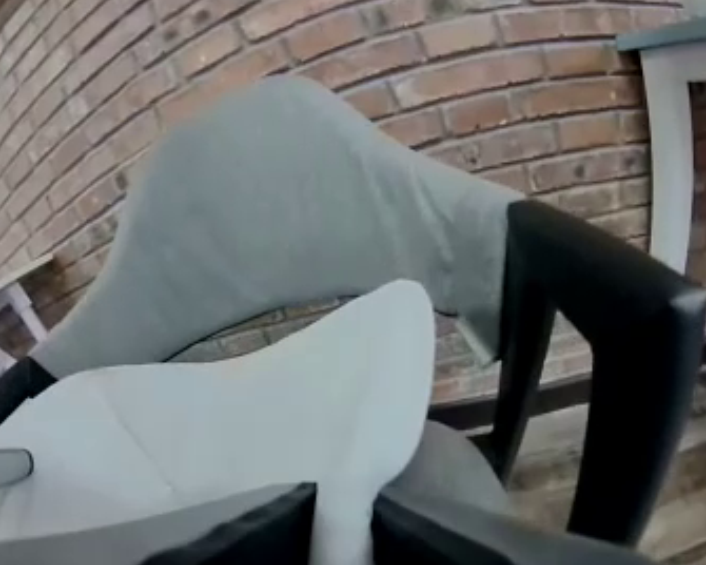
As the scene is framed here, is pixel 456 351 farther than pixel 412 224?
Yes

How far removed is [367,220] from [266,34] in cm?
37.9

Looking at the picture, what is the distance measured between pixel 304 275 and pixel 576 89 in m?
0.513

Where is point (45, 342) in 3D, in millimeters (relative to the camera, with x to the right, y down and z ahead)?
(-351, 57, 267)

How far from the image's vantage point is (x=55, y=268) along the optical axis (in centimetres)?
61.3

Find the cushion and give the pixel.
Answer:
(220, 412)

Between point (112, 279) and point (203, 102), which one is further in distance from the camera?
point (203, 102)

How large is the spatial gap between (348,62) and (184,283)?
1.302 feet

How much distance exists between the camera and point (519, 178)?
49.3 centimetres

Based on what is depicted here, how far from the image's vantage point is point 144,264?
0.350m

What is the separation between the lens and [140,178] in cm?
34.6

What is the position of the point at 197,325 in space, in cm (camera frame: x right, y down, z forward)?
(-20.2, 5.3, 38.1)

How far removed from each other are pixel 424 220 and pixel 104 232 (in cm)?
67.2

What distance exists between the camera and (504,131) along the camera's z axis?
0.467 meters

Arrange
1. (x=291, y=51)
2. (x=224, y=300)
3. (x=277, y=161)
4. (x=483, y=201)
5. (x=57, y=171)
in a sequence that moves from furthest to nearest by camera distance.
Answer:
(x=57, y=171)
(x=291, y=51)
(x=224, y=300)
(x=277, y=161)
(x=483, y=201)

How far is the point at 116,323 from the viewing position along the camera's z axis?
330 millimetres

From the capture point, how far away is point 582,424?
627mm

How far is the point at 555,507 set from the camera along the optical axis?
0.510 meters
